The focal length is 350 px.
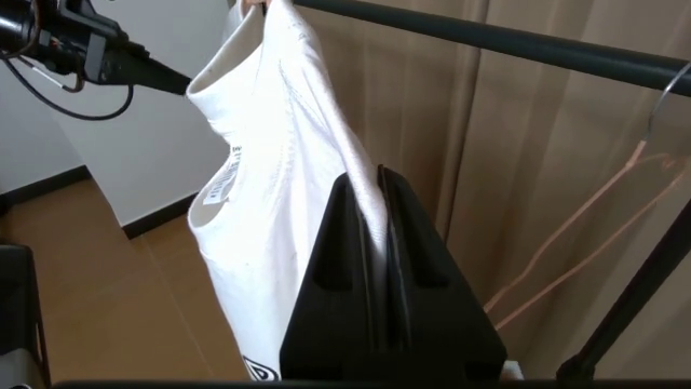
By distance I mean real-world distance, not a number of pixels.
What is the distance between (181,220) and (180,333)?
2.104 feet

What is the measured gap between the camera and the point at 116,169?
1.534 m

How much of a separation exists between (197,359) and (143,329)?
0.275m

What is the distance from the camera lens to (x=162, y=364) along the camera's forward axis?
4.061ft

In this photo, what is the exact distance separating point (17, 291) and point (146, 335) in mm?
1037

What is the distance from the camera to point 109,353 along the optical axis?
4.158 feet

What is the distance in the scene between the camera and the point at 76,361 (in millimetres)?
1252

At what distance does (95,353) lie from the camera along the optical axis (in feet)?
4.164

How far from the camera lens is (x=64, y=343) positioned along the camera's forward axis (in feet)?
4.279

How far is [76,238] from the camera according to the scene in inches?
67.09

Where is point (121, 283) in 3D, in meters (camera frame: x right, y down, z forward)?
(-0.966, 0.381, 1.502)

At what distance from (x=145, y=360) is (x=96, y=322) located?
11.76 inches

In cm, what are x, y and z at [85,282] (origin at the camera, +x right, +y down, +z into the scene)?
(-112.9, 37.9, 150.8)

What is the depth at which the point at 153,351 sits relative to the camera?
1.272 metres

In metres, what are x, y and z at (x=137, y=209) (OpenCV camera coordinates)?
(-0.993, 0.062, 1.671)

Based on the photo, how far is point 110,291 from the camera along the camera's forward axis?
1474mm
